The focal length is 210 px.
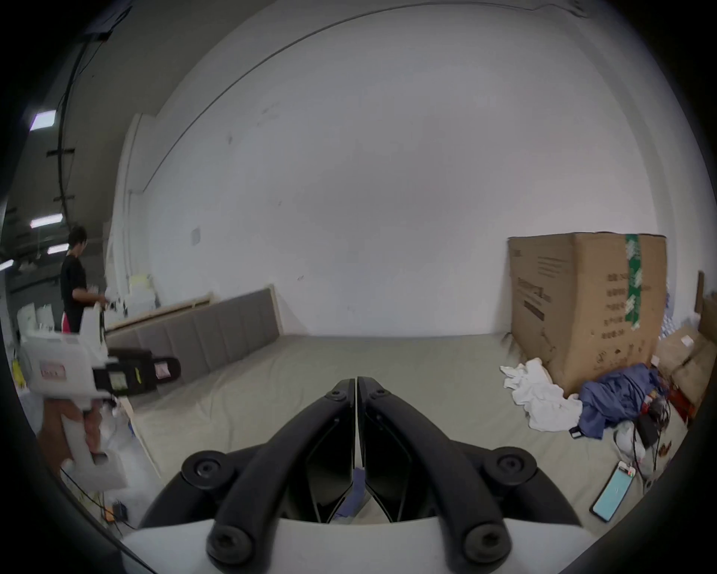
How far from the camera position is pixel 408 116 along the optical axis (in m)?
0.94

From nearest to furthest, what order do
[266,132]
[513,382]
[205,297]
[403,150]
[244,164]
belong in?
[513,382], [403,150], [266,132], [244,164], [205,297]

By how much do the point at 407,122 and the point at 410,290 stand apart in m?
0.97

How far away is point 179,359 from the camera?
0.76 m

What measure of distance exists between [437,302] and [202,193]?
94.55 inches

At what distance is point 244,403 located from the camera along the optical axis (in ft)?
2.16

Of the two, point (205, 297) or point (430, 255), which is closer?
point (430, 255)

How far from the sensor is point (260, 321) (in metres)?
1.31

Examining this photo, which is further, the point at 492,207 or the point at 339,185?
the point at 339,185

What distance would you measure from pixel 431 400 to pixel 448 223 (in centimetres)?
82.8

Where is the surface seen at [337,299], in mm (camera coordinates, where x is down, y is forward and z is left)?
(76, 1307, 134)

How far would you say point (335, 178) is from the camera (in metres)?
1.17

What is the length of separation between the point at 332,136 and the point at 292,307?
1.18 metres

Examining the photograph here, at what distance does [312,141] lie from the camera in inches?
46.12

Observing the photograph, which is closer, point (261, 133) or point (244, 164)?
point (261, 133)

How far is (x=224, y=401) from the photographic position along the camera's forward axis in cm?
65.8

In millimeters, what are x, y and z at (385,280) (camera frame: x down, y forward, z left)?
(-42, 1172, -147)

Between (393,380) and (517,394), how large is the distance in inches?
17.72

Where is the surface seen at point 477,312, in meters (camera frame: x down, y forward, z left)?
(0.135, 1.015, -0.635)

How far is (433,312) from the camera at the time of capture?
1.10m

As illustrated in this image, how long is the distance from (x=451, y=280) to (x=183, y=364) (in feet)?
4.74

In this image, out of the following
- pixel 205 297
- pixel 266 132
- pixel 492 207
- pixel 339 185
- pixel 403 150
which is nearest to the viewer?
pixel 492 207

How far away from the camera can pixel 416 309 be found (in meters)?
1.14
